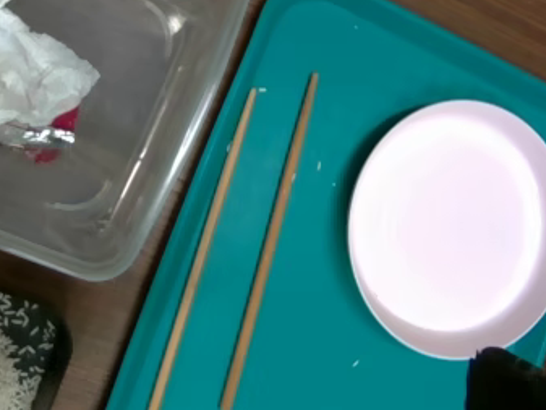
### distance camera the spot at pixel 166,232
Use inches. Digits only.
13.6

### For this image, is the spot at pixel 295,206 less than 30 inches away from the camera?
Yep

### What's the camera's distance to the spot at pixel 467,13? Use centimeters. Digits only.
41.5

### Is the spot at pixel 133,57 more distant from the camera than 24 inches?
Nope

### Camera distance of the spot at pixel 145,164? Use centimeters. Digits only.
33.7

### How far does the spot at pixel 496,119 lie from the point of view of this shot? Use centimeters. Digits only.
40.5

